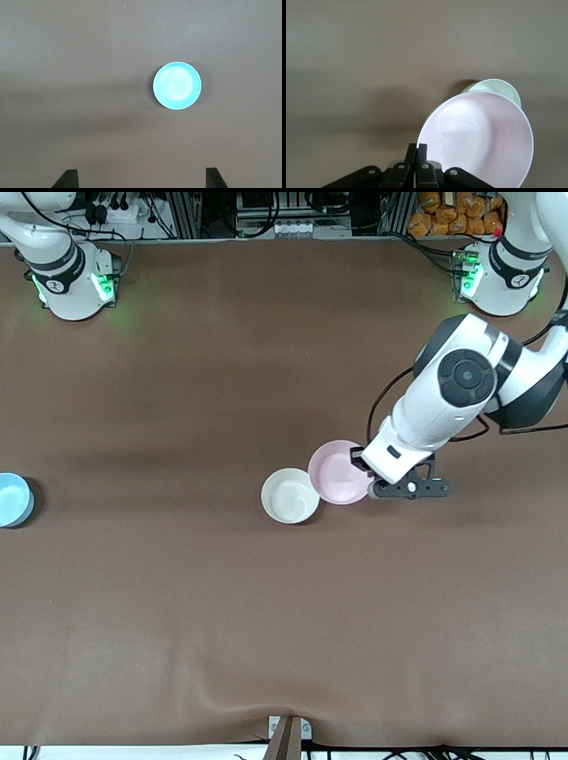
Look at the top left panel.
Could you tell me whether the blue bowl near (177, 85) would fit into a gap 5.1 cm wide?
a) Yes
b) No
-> b
